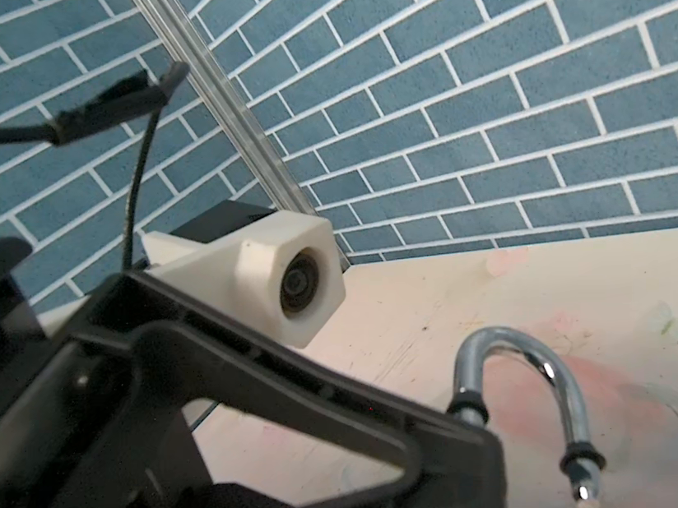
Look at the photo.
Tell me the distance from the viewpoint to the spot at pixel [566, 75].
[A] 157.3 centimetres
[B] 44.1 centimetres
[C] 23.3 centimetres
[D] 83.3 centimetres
B
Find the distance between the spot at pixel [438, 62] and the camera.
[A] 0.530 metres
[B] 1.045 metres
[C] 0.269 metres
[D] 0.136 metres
A
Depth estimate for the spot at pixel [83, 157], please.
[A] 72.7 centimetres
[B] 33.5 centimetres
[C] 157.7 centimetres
A
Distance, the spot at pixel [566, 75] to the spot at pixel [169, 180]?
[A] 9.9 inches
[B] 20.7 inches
B
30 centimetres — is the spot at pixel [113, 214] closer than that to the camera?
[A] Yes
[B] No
B
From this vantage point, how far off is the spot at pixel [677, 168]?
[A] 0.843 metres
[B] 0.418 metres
B
